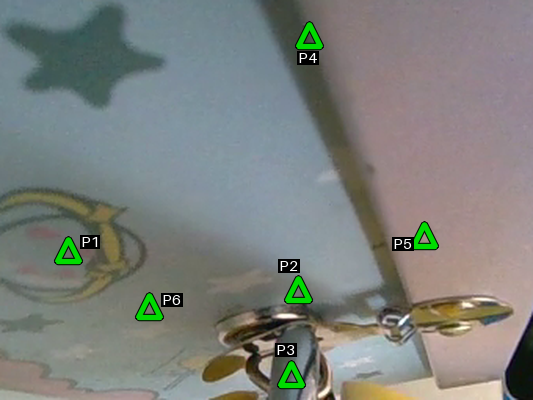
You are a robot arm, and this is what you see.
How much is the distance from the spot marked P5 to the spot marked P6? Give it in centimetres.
3.6 centimetres
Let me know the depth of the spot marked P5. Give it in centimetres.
6.5 centimetres
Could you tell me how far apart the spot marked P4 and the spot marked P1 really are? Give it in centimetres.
3.7 centimetres
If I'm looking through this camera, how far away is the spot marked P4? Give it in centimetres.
3.8 centimetres
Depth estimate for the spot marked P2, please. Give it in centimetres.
7.7 centimetres
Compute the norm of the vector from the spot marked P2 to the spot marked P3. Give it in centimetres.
1.1 centimetres
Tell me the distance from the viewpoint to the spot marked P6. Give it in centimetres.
8.0 centimetres
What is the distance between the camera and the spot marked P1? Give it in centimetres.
6.3 centimetres
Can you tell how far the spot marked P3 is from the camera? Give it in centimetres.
6.9 centimetres
